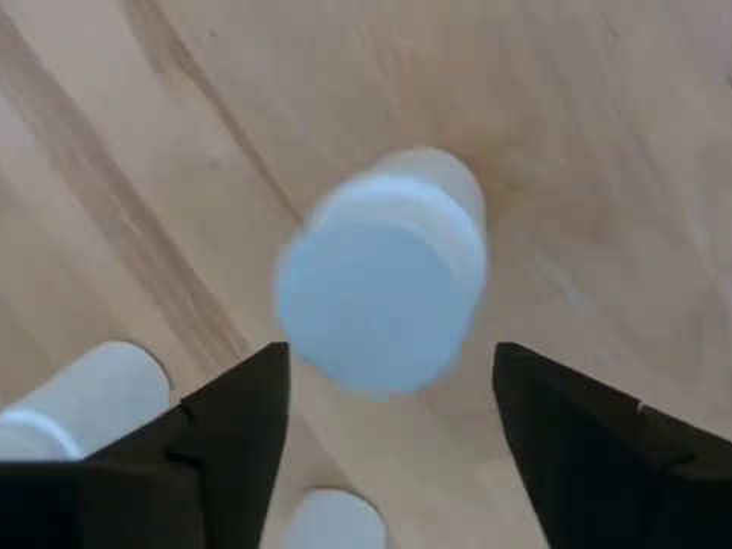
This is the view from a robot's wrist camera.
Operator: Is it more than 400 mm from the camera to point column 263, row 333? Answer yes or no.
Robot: no
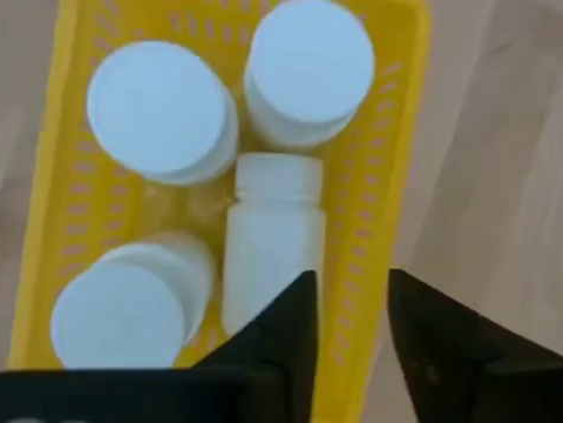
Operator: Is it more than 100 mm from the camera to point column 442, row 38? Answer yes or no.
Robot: yes
